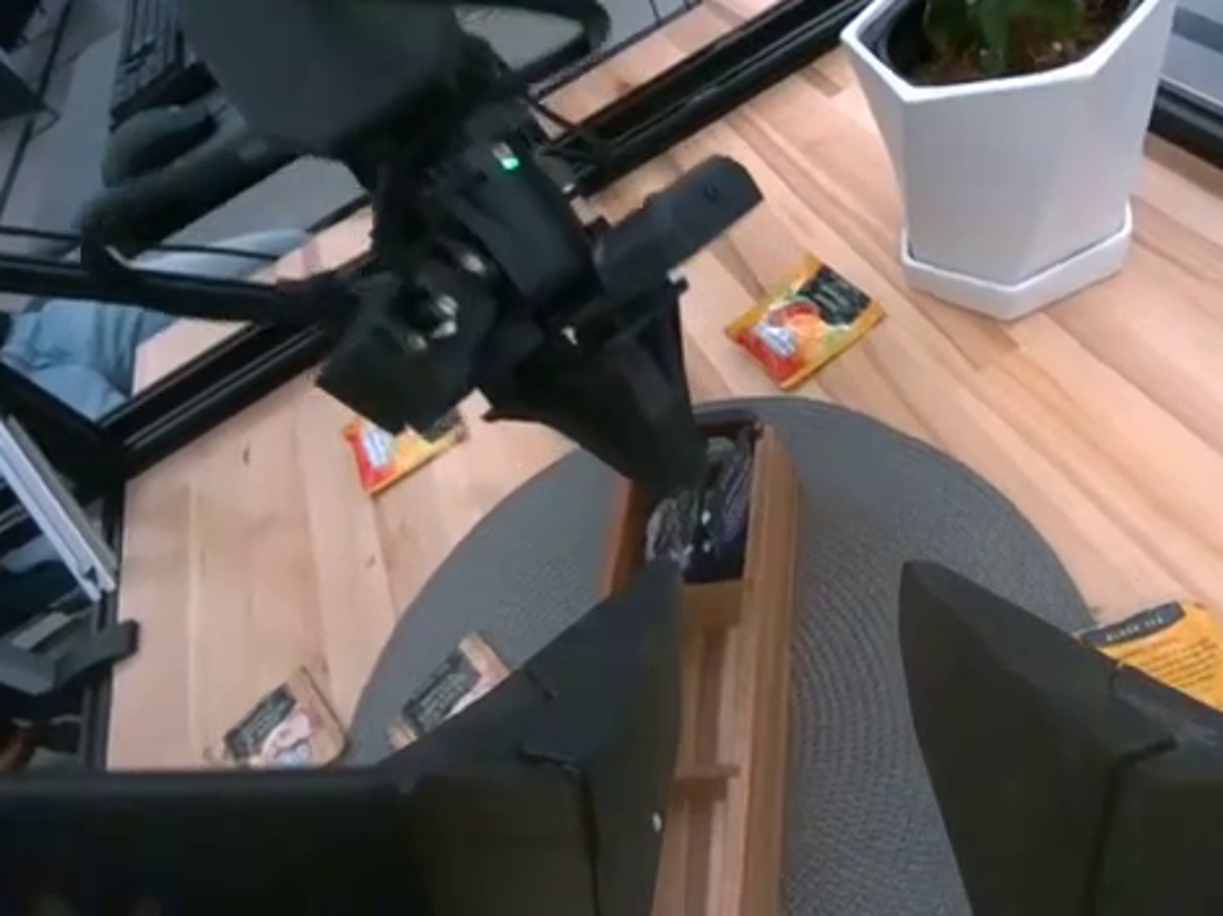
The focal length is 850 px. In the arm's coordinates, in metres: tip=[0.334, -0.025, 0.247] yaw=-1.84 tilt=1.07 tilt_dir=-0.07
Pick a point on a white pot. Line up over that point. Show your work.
White pot: pixel (1018, 149)
Where the gripper would land: below the picture
Error right in the picture ~ 0.076 m
Error up in the picture ~ 0.279 m
Picture right, in the arm's axes = (cos(yaw), sin(yaw)) = (cos(-1.84), sin(-1.84)) = (-0.266, -0.964)
Picture up, in the arm's axes = (-sin(yaw), cos(yaw)) = (0.964, -0.266)
Move = error right * picture right + error up * picture up = 0.076 * (-0.266, -0.964) + 0.279 * (0.964, -0.266) = (0.249, -0.147) m
Goal = tip + move = (0.334, -0.025) + (0.249, -0.147) = (0.583, -0.172) m
Length of the move = sqrt(0.249**2 + (-0.147)**2) = 0.289 m
Lined up before moving (within 0.02 m)? 0.289 >= 0.02, so no
